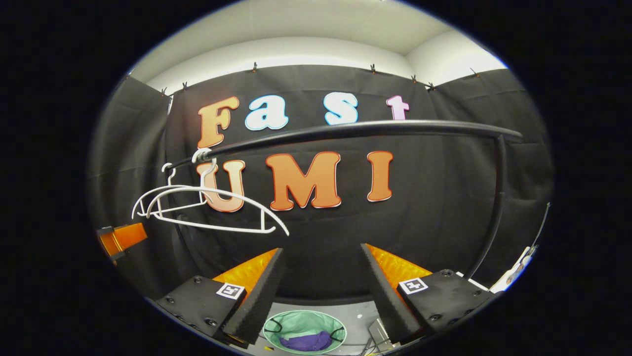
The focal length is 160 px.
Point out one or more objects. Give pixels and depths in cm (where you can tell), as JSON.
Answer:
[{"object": "green laundry hamper", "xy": [276, 328]}, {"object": "black rail", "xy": [355, 131], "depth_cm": 16.3}]

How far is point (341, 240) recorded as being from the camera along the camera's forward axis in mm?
861

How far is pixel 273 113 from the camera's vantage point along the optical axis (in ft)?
2.52

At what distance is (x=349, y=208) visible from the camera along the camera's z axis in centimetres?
84.1

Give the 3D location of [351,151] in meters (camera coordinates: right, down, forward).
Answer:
(0.179, -0.183, 0.821)

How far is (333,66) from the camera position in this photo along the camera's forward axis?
0.82 m

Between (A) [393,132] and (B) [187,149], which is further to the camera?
(B) [187,149]

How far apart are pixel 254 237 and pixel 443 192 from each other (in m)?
1.38

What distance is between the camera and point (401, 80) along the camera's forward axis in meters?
0.94

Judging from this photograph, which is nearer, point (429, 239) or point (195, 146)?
point (195, 146)

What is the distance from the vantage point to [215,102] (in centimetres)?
69.6

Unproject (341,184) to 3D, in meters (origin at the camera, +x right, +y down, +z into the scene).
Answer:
(0.126, 0.018, 0.822)

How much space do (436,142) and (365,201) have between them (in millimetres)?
793

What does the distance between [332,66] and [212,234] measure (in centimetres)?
149.5

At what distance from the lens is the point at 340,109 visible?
0.82m

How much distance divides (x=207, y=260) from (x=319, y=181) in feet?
3.06

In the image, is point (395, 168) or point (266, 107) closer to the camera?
point (266, 107)

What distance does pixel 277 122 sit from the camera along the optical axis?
0.77 metres
